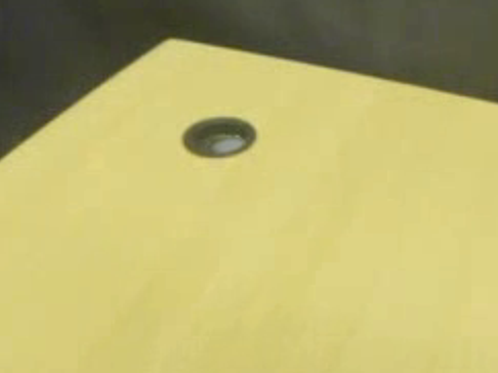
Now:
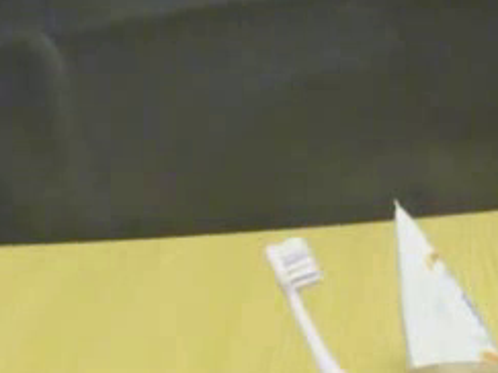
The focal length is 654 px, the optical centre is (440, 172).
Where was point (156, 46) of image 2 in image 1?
out of view
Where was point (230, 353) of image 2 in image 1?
out of view
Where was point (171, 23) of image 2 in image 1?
out of view
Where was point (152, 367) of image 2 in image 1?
[480, 216]
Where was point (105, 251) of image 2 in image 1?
[410, 99]
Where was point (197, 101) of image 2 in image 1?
out of view
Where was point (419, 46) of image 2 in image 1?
out of view
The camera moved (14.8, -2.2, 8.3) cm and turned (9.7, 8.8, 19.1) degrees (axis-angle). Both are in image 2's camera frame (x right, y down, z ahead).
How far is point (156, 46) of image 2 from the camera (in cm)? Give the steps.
Match in image 1: out of view, so can't triangulate
Depth: about 51.7 cm
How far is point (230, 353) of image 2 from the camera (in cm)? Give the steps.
Match in image 1: out of view, so can't triangulate
Depth: about 34.8 cm
